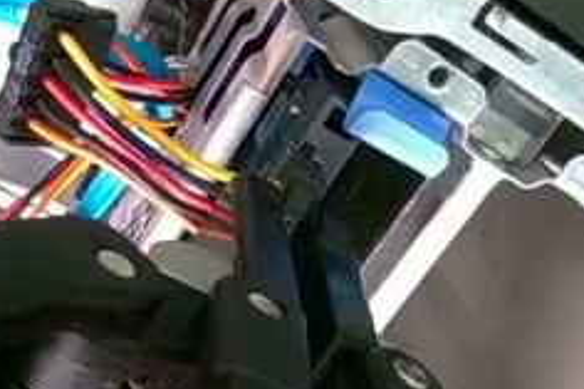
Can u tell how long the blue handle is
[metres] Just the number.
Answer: 0.017
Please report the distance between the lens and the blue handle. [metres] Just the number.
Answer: 0.147
